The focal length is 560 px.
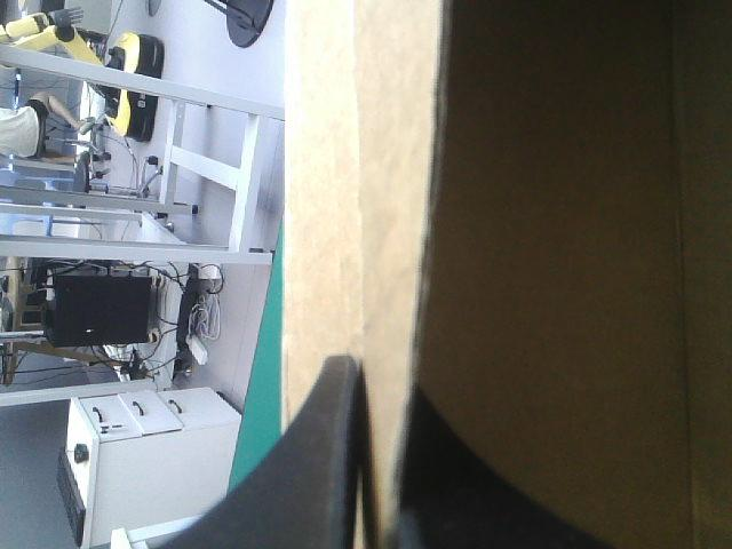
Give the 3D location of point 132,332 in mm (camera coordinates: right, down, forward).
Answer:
(-956, 359, 2375)

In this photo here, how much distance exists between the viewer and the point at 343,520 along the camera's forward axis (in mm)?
65

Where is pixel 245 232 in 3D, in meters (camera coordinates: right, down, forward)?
(-0.345, -0.041, 1.682)

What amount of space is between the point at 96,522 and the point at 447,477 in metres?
2.06

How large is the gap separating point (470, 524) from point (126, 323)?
2.51 meters

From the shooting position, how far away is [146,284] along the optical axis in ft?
7.80

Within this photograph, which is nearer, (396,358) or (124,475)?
(396,358)

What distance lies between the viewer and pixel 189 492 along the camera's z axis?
192.4cm

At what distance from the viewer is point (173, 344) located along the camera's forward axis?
236.6cm

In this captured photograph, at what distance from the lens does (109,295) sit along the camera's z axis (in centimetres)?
229.7

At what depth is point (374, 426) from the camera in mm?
92

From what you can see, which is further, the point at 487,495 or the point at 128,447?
the point at 128,447

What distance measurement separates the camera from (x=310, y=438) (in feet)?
0.28

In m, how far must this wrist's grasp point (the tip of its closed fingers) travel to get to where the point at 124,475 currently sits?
1.96

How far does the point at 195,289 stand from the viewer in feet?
7.66

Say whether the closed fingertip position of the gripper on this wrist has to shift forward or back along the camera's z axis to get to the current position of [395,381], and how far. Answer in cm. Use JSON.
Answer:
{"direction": "back", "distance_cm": 3.6}

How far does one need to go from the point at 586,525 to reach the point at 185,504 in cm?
201.0

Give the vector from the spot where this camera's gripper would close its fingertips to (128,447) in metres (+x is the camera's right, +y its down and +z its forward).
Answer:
(-0.730, 0.601, 1.669)

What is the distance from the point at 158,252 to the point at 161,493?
2.899ft

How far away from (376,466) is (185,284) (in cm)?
233.8

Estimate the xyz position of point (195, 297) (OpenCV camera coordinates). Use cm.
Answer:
(-68.7, 21.4, 234.2)

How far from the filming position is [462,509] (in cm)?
6.5

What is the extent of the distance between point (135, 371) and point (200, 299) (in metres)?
0.51
